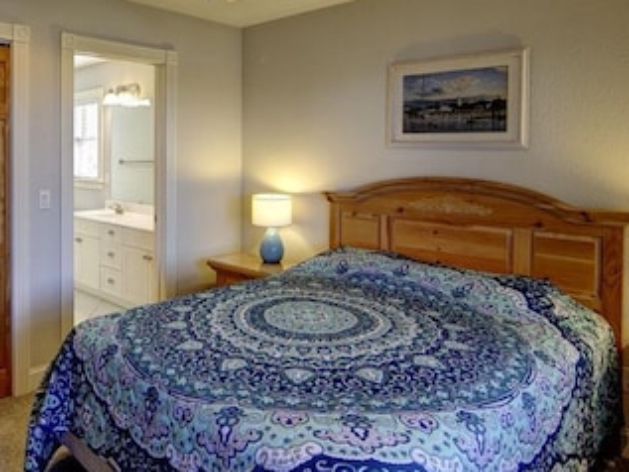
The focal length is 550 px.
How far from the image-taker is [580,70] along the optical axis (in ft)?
9.90

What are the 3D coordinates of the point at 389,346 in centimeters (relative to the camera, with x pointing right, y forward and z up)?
(26, 228, -41)

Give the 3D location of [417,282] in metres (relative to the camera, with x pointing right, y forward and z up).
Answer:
(0.50, 3.08, -0.22)

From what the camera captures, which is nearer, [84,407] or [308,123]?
[84,407]

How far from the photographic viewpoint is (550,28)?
306 centimetres

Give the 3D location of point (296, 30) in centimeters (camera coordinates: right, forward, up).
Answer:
(-14, 396, 153)

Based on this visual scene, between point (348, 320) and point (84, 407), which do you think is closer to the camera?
point (84, 407)

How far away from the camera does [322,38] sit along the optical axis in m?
3.83

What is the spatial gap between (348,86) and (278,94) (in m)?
0.61

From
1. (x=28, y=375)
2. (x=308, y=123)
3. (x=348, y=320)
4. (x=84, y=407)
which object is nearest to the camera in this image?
(x=84, y=407)

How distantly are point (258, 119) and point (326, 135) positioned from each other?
0.65 metres

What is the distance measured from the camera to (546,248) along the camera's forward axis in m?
3.15

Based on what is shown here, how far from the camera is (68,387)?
2.23 meters

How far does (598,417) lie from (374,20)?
96.9 inches

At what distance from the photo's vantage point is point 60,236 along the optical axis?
311cm

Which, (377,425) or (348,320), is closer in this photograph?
(377,425)

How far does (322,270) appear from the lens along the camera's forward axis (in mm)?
3361

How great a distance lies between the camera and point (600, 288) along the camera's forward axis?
10.0 feet

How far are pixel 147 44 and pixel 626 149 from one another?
2.78 meters

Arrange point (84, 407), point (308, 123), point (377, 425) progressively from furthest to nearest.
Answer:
point (308, 123) → point (84, 407) → point (377, 425)

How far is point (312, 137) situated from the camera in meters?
3.96

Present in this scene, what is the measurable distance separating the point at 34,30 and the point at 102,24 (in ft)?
1.55

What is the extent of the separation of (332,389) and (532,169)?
6.36ft
